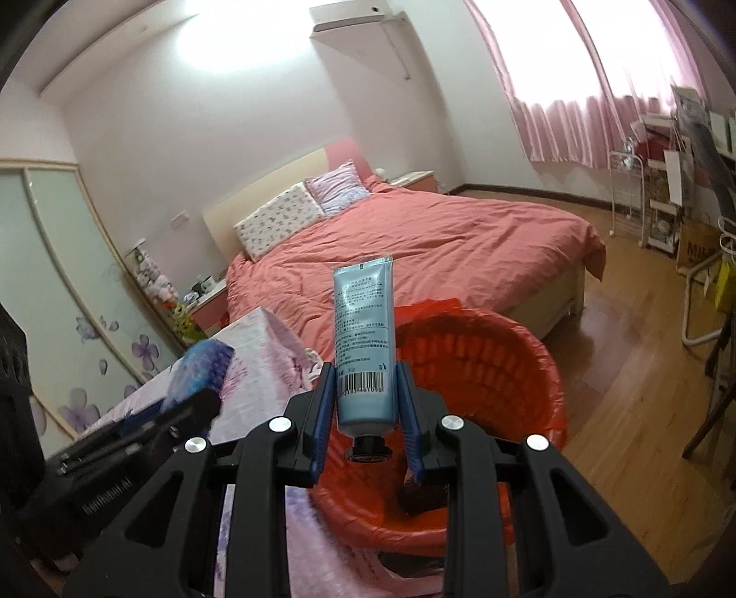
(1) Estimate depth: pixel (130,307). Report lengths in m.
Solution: 1.716 m
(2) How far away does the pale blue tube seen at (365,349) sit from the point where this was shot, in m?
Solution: 0.117 m
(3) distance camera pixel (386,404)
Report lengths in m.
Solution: 0.101 m
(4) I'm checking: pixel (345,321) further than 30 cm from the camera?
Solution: nope
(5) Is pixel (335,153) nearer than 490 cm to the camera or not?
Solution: yep
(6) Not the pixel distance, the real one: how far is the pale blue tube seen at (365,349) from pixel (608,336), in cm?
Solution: 128.3 cm
